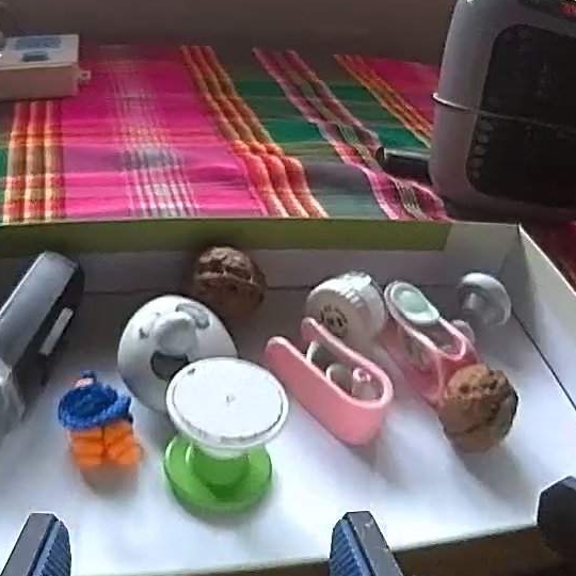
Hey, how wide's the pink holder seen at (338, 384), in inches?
That'd be about 1.0 inches.
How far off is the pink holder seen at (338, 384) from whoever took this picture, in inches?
That's 8.8 inches.
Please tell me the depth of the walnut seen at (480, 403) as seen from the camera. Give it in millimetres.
I'd say 201 millimetres.
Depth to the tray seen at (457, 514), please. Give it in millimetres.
It's 197 millimetres away.
